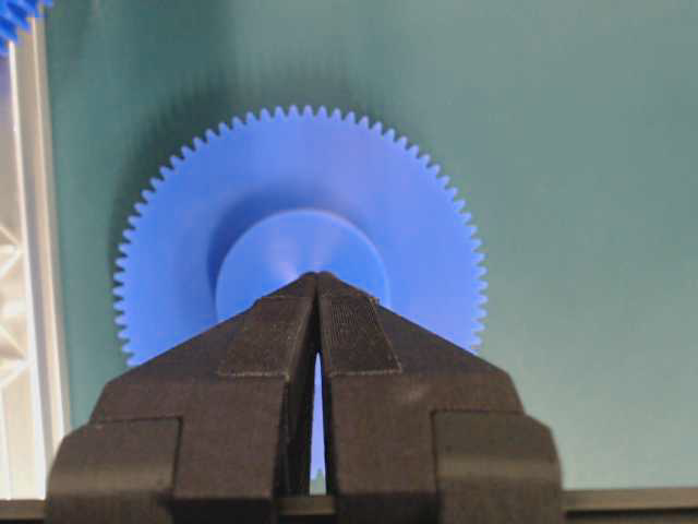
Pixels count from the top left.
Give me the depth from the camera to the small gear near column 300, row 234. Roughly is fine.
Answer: 9 inches
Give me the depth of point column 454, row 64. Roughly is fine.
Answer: 10 inches
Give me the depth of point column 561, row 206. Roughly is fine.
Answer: 10 inches
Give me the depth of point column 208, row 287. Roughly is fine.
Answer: 9 inches
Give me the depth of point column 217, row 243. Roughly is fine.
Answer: 9 inches
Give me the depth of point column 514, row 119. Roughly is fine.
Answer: 10 inches
